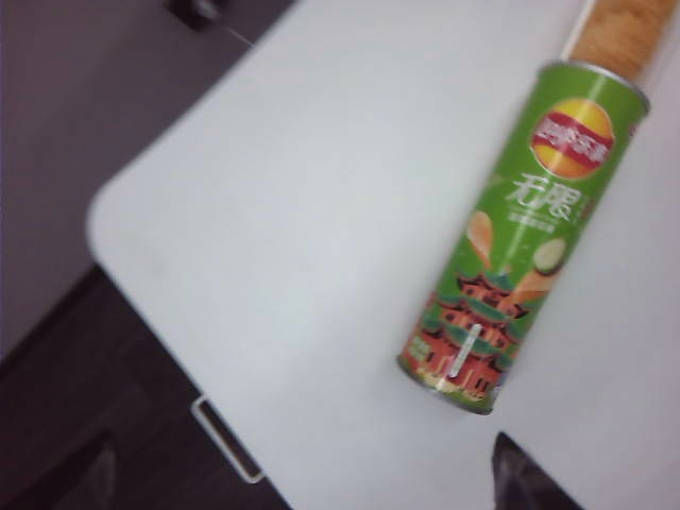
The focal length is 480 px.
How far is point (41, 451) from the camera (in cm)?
128.3
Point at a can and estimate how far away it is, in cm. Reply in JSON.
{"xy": [581, 114], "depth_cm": 26.7}
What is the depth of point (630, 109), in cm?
26.9
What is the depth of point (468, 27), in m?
0.349
